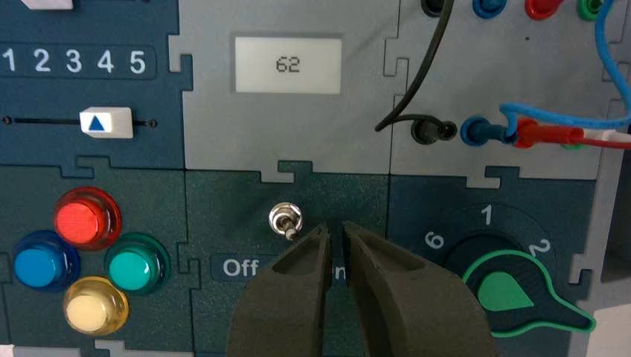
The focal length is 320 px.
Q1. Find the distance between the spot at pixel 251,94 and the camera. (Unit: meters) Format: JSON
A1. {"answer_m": 0.15}

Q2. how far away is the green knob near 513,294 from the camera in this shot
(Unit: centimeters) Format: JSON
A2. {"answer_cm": 14}

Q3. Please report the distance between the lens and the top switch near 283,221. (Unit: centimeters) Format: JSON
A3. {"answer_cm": 16}

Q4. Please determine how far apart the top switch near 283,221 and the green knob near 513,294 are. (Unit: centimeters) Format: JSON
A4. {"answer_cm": 11}

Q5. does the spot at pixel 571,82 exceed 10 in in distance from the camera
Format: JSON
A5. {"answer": false}

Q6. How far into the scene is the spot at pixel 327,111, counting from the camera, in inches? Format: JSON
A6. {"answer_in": 6}

